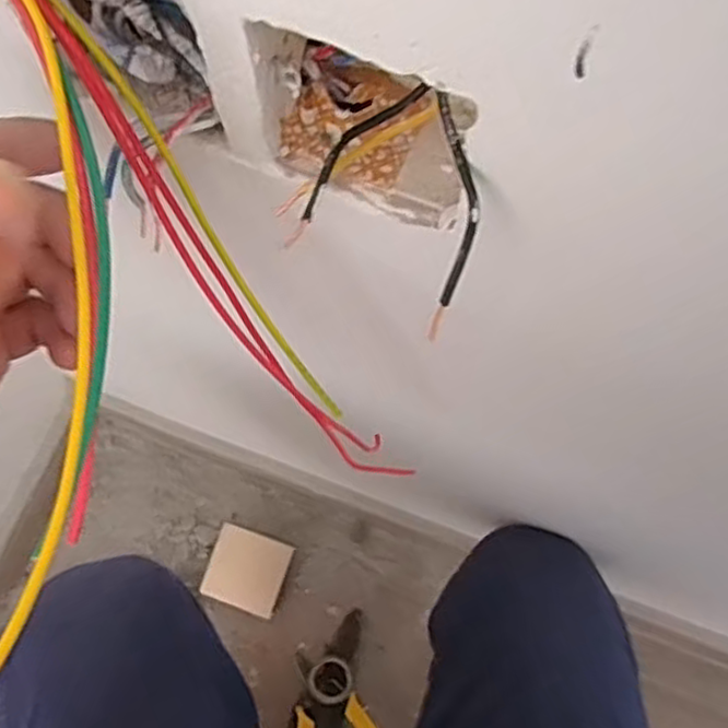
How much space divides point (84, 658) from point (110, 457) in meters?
0.505

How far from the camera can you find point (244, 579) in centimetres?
80.9

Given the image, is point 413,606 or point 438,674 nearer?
point 438,674

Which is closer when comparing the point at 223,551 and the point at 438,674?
the point at 438,674

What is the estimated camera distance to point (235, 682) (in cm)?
47.8

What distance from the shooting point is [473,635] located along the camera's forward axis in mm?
557

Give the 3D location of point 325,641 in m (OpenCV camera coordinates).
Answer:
(-0.043, 0.304, 0.806)

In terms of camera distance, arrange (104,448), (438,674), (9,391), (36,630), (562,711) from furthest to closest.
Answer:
(104,448)
(9,391)
(438,674)
(562,711)
(36,630)

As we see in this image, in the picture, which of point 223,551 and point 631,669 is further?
point 223,551

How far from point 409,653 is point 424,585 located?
76 mm

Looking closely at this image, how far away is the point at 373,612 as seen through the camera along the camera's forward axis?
0.822 m

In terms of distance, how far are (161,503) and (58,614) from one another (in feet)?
1.536

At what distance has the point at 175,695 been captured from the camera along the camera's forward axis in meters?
0.426

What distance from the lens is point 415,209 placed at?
27.3 cm

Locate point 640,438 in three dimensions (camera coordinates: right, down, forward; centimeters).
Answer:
(24.1, 6.6, 65.3)

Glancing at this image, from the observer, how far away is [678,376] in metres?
0.617

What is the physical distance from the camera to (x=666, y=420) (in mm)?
635

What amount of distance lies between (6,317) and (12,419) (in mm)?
571

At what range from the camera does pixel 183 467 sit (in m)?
0.879

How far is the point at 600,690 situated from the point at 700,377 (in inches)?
10.17

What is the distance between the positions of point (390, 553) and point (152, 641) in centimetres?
43.5

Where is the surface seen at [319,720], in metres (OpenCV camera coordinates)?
(-0.046, 0.372, 0.760)

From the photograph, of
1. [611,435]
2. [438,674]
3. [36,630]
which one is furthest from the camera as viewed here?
[611,435]
